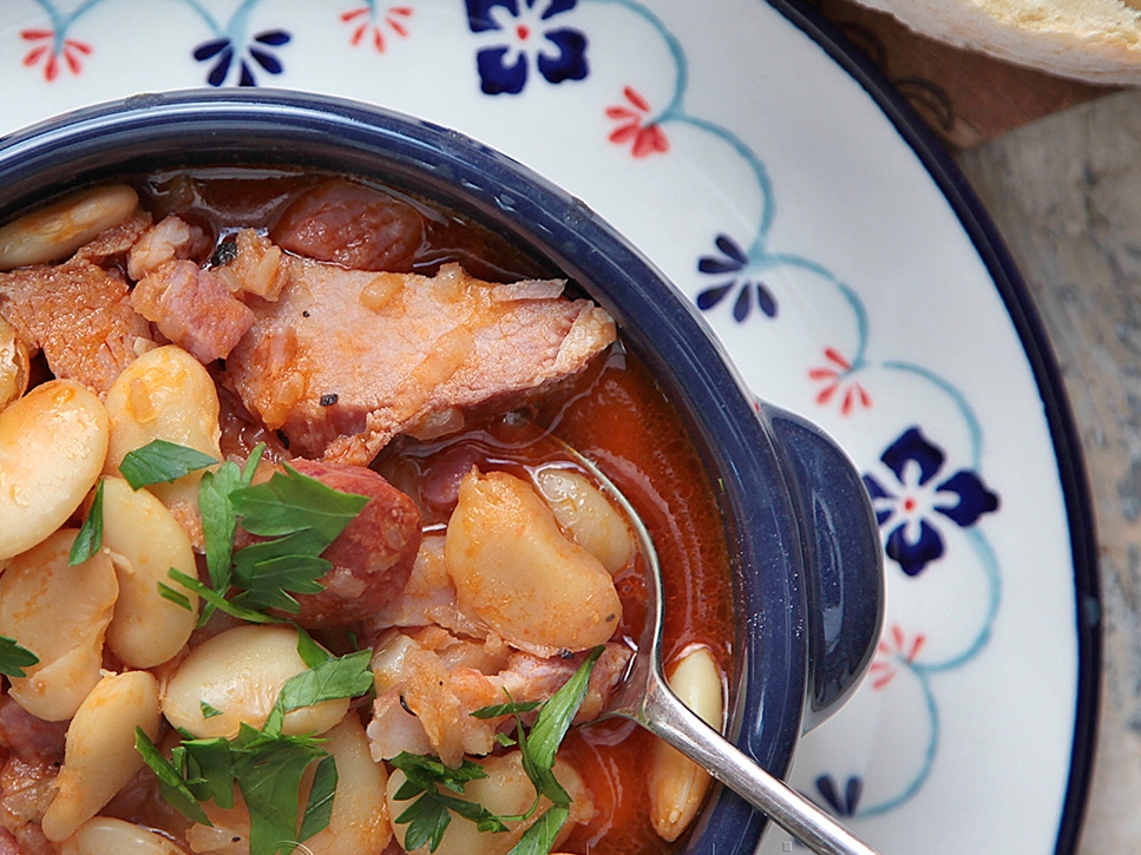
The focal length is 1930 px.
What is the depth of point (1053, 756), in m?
0.306
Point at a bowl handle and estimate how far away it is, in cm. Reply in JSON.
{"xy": [831, 560], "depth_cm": 27.2}
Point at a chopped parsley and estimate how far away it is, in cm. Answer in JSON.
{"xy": [544, 784], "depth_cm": 26.0}
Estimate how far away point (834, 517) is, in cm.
27.4
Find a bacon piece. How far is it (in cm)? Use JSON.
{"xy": [402, 354], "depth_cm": 26.9}
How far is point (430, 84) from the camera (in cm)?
31.1
